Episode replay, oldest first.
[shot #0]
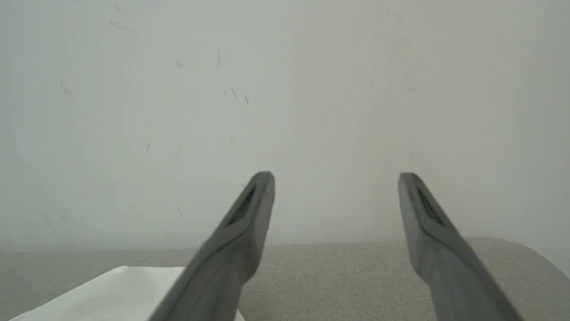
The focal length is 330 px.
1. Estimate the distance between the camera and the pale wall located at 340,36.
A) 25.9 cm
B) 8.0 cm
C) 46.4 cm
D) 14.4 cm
C
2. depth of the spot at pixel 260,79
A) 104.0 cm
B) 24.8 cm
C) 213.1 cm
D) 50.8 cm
D
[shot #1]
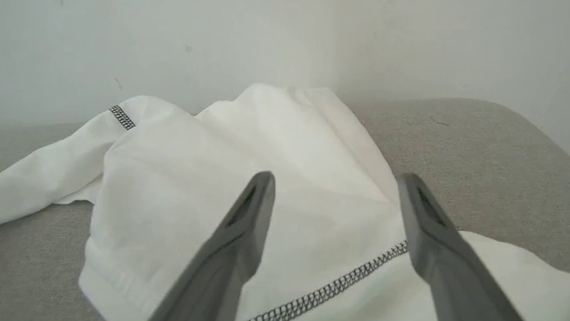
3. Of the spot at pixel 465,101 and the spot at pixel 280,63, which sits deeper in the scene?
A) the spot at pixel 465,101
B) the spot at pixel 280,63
B
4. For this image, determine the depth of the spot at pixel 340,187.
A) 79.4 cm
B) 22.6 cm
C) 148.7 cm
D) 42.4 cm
B
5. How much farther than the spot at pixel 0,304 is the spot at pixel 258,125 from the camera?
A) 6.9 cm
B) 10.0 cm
B
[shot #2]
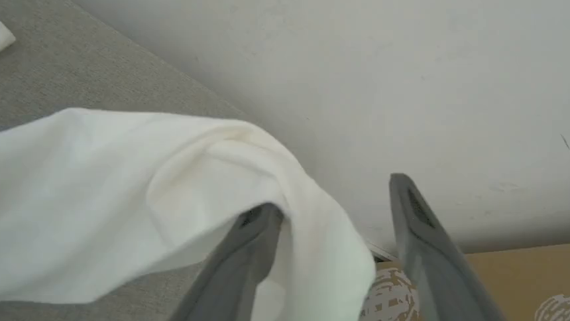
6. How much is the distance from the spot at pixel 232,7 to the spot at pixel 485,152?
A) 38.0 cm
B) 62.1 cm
A
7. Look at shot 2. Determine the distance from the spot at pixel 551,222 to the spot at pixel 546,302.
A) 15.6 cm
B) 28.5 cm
A
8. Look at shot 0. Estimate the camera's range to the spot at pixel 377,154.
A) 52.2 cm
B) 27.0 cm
A
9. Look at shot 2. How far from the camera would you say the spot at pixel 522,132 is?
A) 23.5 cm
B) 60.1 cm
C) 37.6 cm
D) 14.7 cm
C
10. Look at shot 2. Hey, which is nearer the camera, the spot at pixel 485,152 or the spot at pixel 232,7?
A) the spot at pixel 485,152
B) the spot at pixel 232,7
B
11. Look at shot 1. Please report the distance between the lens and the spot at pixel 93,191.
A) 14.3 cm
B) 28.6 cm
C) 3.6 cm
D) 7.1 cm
B
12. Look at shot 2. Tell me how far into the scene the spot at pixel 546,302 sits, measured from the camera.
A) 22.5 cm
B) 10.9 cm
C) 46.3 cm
C
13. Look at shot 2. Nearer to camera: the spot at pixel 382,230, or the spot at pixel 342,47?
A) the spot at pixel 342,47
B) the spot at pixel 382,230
A
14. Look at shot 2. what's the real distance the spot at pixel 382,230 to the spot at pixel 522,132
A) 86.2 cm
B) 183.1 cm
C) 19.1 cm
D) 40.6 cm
D
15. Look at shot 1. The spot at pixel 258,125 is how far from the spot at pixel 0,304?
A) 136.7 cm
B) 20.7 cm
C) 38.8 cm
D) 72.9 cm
B
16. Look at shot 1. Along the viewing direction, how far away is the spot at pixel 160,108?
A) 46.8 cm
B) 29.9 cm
B
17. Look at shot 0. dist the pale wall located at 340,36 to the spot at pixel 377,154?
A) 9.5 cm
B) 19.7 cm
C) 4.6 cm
B
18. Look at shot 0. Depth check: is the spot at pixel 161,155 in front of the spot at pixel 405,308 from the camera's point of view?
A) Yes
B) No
B
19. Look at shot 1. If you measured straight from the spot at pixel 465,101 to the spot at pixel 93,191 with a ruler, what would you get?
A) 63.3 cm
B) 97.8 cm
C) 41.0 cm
C
